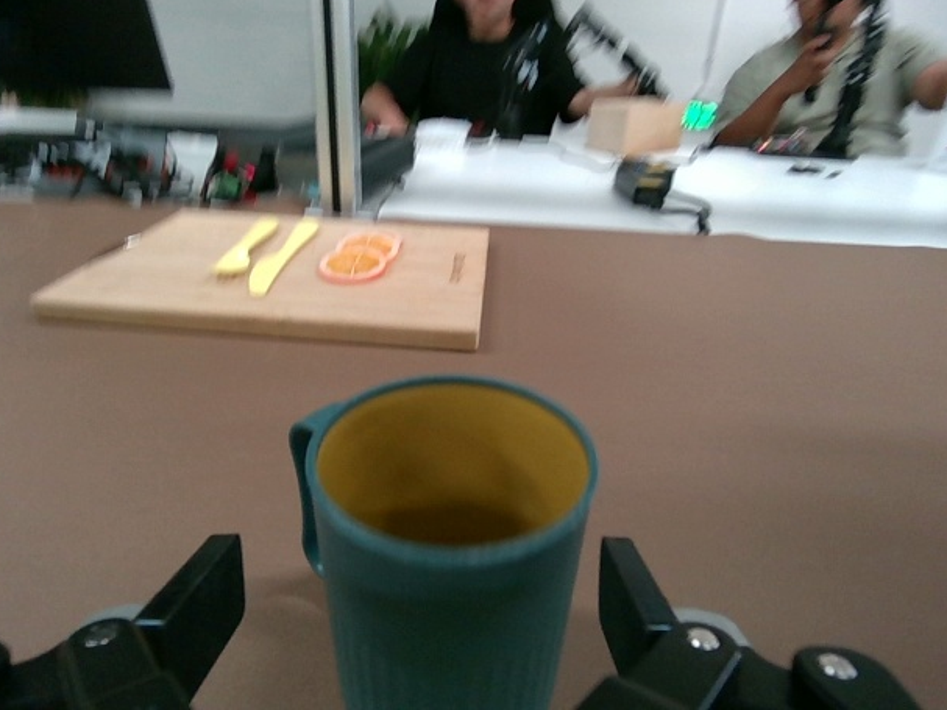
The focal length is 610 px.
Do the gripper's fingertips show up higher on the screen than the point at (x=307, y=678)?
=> Yes.
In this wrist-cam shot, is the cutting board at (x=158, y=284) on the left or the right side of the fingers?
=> Left.
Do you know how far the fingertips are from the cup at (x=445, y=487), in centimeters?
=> 4.7 cm.
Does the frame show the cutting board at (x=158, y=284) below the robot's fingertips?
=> No.
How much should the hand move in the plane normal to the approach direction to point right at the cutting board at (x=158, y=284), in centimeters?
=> 22.3 cm left / 8.0 cm up.
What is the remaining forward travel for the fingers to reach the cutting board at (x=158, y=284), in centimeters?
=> 31.0 cm.
